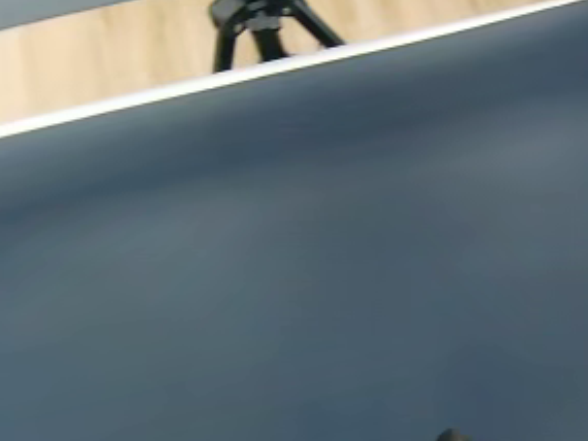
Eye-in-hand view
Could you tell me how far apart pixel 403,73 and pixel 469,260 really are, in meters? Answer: 0.101 meters
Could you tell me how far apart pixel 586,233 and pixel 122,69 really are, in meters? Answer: 1.192 meters
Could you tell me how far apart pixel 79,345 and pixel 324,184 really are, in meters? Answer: 0.127 meters
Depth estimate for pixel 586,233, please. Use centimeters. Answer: 20.9 centimeters
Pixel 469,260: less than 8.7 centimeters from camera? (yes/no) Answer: No
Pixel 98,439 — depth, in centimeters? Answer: 21.7 centimeters
